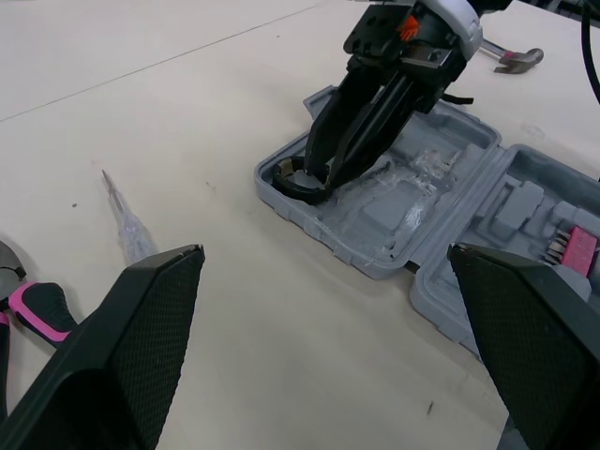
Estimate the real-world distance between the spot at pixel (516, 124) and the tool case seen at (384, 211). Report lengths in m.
roughly 0.222 metres
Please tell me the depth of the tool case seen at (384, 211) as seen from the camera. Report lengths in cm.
25.8 centimetres.
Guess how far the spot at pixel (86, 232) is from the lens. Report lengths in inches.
The spot at pixel (86, 232) sits about 9.1 inches away.
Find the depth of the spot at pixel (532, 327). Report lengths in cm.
The spot at pixel (532, 327) sits about 6.7 centimetres away.
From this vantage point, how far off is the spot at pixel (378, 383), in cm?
The depth is 19.1 centimetres.
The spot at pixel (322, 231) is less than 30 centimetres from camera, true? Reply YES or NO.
YES
